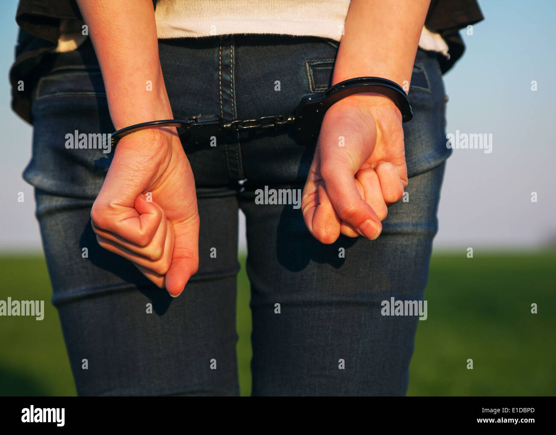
What's the overall length of the handcuff chain @ (259, 123)? Measure in mm.
=> Approximately 55 millimetres.
Grasp planning: width of the handcuff chain @ (259, 123)? Measure in mm.
=> Probably around 8 millimetres.
how far is it the handcuff chain @ (259, 123) to the blue jeans @ (273, 235)
Measure in mm.
=> About 96 millimetres apart.
Test: the blue jeans @ (273, 235) width greater than 150 millimetres? (yes/no)
=> yes
